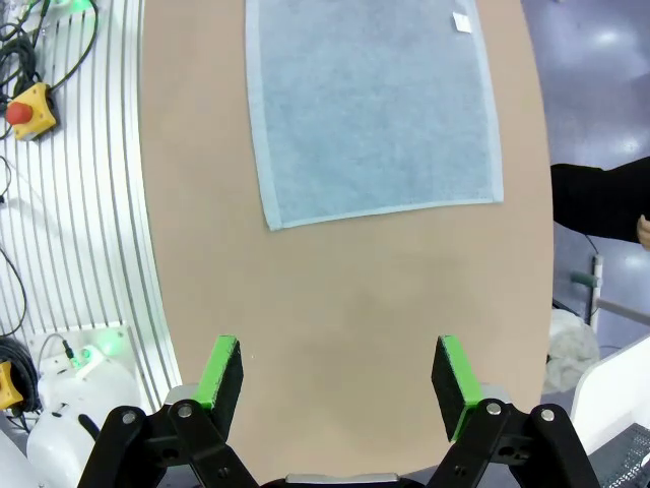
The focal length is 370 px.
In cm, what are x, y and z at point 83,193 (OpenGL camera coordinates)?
(-41.5, 10.1, -52.7)

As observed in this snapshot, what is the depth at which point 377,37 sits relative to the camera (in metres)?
0.439

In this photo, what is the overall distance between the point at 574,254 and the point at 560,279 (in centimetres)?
15.8

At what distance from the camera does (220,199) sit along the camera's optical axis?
0.438 m

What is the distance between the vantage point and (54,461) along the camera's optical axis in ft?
1.039

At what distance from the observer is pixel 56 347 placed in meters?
0.521

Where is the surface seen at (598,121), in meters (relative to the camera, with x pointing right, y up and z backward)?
(1.509, 0.730, -1.548)

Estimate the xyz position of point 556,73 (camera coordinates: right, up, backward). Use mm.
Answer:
(1173, 917, -1463)

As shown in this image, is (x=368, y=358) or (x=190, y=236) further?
(x=368, y=358)

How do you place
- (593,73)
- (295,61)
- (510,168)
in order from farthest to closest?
1. (593,73)
2. (510,168)
3. (295,61)

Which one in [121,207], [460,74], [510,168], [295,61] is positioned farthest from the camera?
[121,207]

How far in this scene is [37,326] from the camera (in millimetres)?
537

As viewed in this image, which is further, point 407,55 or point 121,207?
point 121,207

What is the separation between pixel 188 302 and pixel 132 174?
25.8 cm

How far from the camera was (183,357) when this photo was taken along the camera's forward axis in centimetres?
45.6

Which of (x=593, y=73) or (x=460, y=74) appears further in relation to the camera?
(x=593, y=73)

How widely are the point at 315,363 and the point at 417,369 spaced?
0.155 metres

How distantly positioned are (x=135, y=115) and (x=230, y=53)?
0.746 feet

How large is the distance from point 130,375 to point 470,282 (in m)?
0.588

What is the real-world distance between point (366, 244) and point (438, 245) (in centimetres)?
10.5

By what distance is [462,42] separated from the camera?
0.459m

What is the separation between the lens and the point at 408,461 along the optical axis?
21.26 inches

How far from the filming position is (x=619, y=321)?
1743mm
